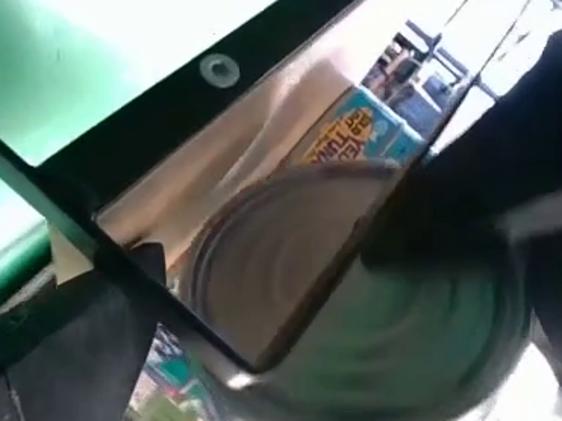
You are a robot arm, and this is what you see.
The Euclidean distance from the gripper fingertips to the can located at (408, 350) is 2.0 cm.
